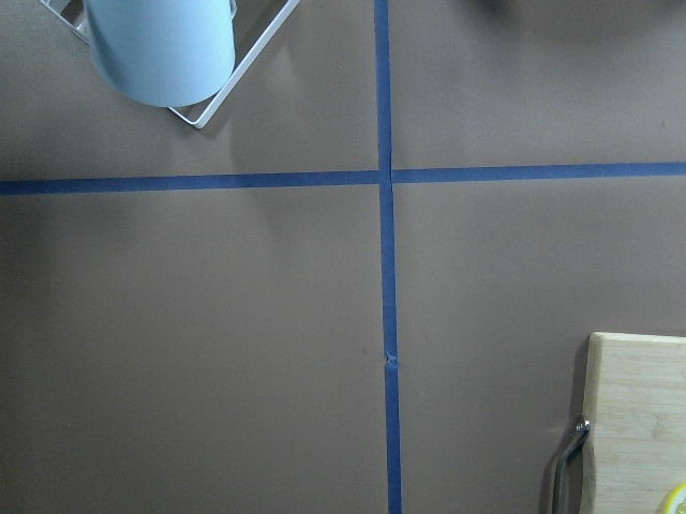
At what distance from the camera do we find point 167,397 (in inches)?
14.35

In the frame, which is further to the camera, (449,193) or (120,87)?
(449,193)

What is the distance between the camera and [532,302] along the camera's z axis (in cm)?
36.6

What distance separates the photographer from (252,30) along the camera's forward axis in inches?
13.97

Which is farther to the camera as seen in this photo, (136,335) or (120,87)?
(136,335)

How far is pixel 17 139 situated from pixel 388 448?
35.0cm

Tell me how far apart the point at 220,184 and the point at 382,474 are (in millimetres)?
244

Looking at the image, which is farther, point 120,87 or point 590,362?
point 590,362

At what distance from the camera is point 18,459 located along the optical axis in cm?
36.4

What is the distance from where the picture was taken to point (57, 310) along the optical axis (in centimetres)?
36.1

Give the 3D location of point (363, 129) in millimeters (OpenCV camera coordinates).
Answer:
(15, -95, 360)

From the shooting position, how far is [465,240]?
0.36 metres

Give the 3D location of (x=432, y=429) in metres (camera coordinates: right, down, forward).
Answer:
(0.066, 0.126, 0.368)

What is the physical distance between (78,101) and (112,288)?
136 mm

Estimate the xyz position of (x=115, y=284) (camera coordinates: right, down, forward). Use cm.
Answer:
(-16.5, 1.8, 36.1)

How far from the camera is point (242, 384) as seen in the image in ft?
1.20

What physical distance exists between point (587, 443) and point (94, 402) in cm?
36.1

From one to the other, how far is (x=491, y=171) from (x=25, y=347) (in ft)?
1.19

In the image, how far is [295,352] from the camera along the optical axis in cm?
36.5

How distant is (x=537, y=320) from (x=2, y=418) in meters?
0.40

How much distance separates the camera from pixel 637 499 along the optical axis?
1.175 ft
